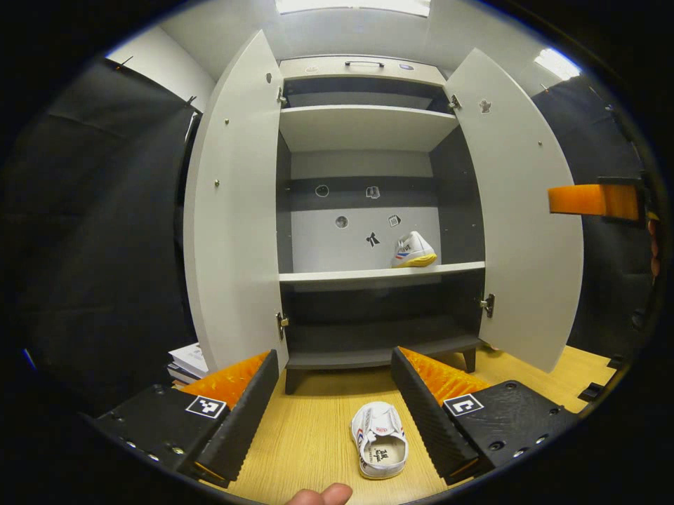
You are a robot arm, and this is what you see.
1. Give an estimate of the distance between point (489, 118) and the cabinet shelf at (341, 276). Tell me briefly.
Close to 19.2 inches.
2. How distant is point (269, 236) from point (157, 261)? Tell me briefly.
Straight line: 27.0 inches.
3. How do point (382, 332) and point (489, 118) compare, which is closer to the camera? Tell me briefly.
Looks like point (489, 118).
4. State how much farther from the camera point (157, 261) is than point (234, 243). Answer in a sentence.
Depth difference is 17.6 inches.
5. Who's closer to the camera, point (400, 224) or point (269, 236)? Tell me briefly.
point (269, 236)
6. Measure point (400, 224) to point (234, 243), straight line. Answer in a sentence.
It's about 20.5 inches.
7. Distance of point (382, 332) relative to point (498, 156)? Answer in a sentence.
My estimate is 21.0 inches.
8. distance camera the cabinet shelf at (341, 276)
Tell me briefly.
Approximately 16.1 inches.
